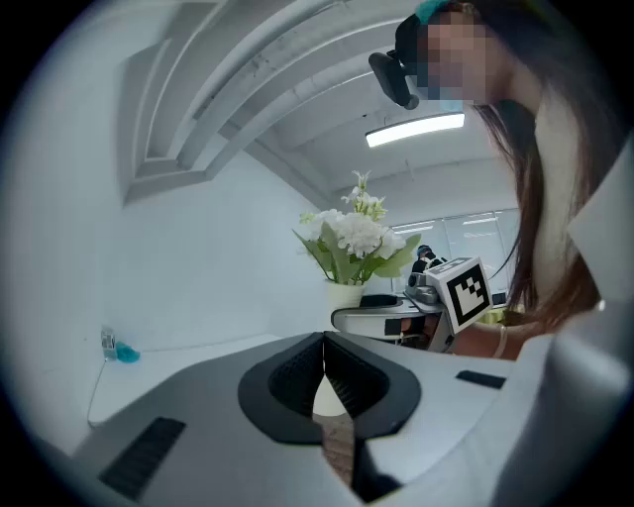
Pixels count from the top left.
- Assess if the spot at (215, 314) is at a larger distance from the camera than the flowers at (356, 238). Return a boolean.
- true
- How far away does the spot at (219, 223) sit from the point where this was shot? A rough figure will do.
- ~44 centimeters
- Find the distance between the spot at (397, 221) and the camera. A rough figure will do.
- ~128 centimeters
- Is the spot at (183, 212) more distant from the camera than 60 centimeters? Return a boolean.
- false
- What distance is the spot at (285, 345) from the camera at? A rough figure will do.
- ~8 centimeters
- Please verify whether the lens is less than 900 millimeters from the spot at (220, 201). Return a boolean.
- true
